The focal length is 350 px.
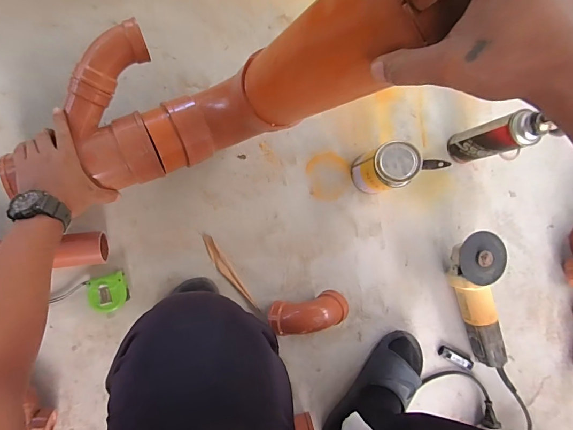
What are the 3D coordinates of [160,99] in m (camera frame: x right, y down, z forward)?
(-0.237, -0.216, 0.637)

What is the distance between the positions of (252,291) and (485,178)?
21.70 inches

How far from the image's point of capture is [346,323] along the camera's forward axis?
2.294 feet

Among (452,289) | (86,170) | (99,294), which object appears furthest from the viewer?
(452,289)

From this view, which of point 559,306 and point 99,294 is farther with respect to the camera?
point 559,306

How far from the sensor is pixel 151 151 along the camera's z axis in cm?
52.8

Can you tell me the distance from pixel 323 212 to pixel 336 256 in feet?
0.302

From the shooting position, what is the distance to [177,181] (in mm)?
617

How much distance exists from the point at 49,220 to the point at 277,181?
393 mm

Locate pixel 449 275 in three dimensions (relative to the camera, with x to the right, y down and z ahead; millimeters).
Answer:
(321, 121, 727)

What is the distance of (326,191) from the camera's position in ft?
2.297

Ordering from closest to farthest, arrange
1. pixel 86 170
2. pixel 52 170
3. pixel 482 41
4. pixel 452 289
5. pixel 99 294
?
pixel 482 41, pixel 52 170, pixel 86 170, pixel 99 294, pixel 452 289

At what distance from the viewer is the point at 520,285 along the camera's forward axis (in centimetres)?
76.3

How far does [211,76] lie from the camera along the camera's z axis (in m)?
0.661

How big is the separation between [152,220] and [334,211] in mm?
347

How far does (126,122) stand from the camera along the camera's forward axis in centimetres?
51.9

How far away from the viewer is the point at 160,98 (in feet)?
2.088

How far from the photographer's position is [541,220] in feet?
2.626

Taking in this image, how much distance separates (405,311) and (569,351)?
36.6cm

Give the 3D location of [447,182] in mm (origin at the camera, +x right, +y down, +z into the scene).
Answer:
(334, -68, 764)

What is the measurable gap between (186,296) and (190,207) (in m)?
0.379

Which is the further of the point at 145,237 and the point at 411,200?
the point at 411,200
